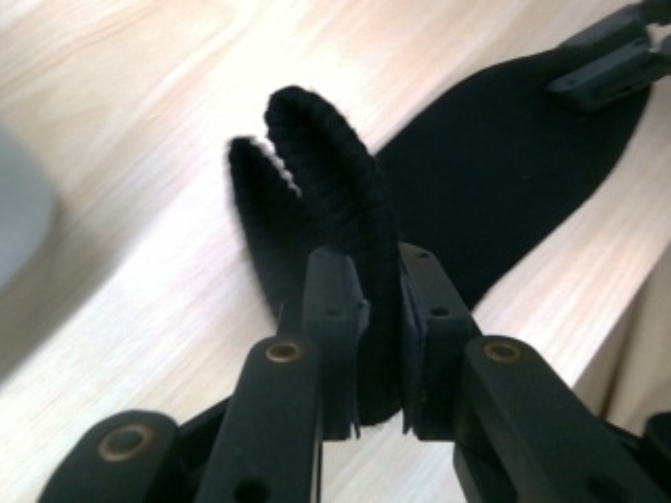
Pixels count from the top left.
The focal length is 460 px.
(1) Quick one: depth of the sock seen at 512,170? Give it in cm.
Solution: 21.8 cm
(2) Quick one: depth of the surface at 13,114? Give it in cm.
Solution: 18.2 cm
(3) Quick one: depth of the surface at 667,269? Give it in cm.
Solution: 30.6 cm
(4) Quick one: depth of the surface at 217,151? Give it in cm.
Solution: 19.6 cm
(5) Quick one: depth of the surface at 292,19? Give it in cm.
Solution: 21.4 cm
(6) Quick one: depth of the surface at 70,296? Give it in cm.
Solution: 17.6 cm
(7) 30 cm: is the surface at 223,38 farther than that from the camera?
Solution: No
